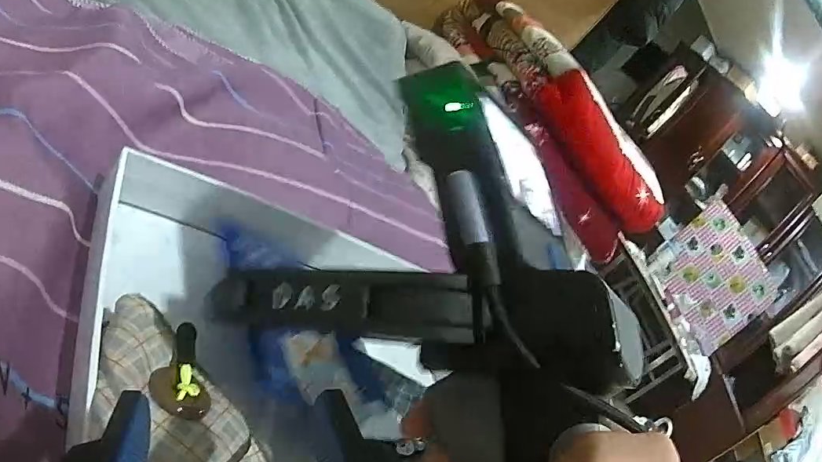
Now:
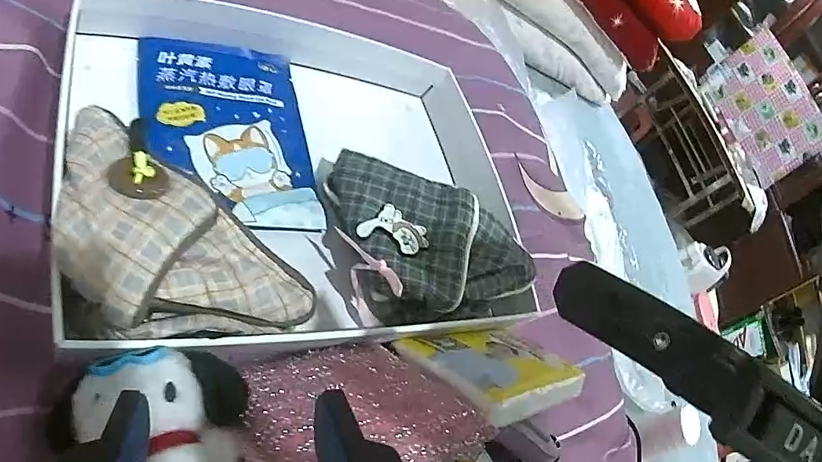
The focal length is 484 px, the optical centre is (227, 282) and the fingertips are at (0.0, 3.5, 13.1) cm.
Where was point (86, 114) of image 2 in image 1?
[128, 304]
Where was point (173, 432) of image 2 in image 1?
out of view
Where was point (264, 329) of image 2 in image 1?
out of view
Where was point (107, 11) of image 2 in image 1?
[149, 184]
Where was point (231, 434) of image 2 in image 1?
out of view
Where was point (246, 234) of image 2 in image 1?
out of view
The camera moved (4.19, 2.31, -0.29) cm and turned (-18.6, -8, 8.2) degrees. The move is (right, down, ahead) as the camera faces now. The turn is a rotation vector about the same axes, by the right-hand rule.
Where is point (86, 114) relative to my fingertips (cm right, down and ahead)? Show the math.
In image 1: (128, 304)
Lens distortion: too large to triangulate
Depth ≈ 18.9 cm
Right of the camera ≈ -5.9 cm
Down from the camera ≈ -7.1 cm
From the fingertips = (right, down, depth) − fingertips = (-5.9, -7.1, 18.9) − (0.0, 3.5, 13.1) = (-5.9, -10.6, 5.8) cm
Between the fingers? no
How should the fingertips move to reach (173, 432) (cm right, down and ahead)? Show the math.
In image 1: out of view, so can't triangulate
Depth ≈ 13.8 cm
Right of the camera ≈ -1.6 cm
Down from the camera ≈ 4.5 cm
From the fingertips = (right, down, depth) − fingertips = (-1.6, 4.5, 13.8) − (0.0, 3.5, 13.1) = (-1.6, 1.0, 0.7) cm
Between the fingers? maybe
